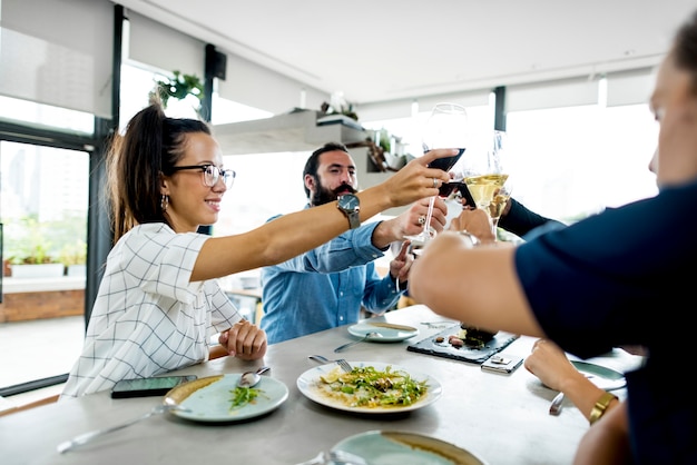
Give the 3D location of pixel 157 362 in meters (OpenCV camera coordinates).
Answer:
(-0.49, 0.33, 1.19)

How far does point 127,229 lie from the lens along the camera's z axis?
146 centimetres

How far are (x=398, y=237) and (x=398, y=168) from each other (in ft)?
6.38

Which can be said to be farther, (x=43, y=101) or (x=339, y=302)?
(x=43, y=101)

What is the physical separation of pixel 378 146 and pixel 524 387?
253 cm

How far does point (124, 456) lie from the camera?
72 cm

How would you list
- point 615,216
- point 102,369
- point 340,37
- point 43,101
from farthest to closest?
point 340,37
point 43,101
point 102,369
point 615,216

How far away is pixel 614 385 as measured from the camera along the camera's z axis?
1.09 m

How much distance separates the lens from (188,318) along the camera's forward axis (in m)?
1.29

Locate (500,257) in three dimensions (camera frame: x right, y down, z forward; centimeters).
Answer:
(16, 3, 47)

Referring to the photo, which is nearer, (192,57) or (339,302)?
(339,302)

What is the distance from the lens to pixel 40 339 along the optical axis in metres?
4.22

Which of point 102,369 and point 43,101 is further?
point 43,101

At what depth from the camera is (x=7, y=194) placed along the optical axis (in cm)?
363

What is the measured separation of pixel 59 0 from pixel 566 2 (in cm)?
408

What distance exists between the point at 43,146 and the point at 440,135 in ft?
12.6

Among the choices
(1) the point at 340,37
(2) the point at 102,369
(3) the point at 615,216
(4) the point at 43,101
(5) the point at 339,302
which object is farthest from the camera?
(1) the point at 340,37

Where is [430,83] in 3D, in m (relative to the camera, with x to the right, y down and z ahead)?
(1.05, -1.91, 5.96)

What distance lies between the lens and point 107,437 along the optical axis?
0.78 meters

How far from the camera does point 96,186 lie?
162 inches

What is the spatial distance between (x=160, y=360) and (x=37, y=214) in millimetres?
3444

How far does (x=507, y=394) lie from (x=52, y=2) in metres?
4.39

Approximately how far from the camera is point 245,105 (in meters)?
5.63
